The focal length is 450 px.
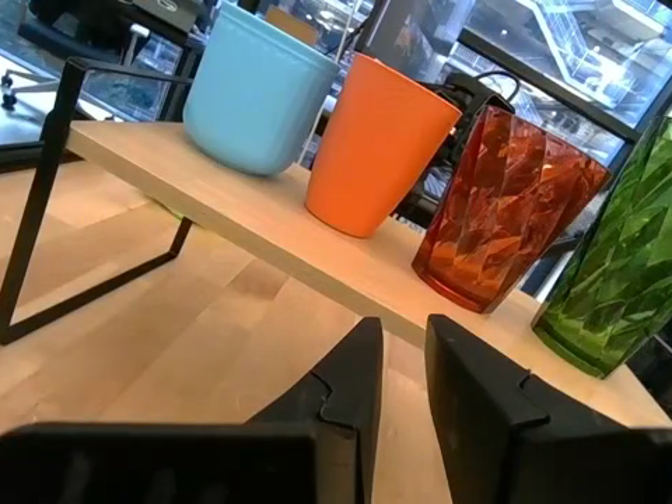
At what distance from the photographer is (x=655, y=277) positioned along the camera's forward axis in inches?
10.29

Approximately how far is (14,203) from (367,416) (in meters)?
0.455

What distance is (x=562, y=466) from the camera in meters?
0.046

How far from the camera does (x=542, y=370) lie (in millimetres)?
245

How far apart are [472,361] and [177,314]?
0.340m

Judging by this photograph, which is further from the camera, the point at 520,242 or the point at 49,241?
the point at 49,241

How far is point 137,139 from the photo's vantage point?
26.4 centimetres

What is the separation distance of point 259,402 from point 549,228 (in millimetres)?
234

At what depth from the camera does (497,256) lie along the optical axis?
0.921 ft

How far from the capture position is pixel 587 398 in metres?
0.240

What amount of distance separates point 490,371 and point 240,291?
1.314 ft

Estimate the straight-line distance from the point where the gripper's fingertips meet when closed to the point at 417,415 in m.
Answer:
0.334

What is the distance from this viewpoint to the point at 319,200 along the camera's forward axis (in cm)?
29.0

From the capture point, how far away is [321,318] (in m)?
0.485

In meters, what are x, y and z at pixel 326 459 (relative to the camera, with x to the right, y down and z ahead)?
(-0.001, 0.017, 0.036)

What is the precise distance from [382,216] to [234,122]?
113 mm

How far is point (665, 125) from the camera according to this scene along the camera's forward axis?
0.870 ft

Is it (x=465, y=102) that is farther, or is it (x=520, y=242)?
(x=465, y=102)

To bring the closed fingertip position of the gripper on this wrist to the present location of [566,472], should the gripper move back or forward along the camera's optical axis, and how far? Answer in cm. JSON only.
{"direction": "back", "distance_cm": 6.3}

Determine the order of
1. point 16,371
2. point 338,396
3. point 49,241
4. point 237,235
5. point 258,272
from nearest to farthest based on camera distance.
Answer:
point 338,396
point 237,235
point 16,371
point 49,241
point 258,272

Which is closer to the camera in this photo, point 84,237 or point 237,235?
point 237,235

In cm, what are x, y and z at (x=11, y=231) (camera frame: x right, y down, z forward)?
(-26.1, -1.6, 37.5)

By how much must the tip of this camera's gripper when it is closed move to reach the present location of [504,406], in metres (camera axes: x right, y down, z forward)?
(0.008, 0.001, -0.047)

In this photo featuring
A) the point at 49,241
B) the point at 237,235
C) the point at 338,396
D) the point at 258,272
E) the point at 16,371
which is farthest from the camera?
the point at 258,272

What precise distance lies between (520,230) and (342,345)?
0.222m

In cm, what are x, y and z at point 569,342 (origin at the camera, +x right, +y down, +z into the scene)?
(15.2, 5.9, 28.7)

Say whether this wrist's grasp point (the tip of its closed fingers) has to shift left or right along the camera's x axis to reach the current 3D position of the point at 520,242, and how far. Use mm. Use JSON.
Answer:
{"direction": "right", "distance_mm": 100}
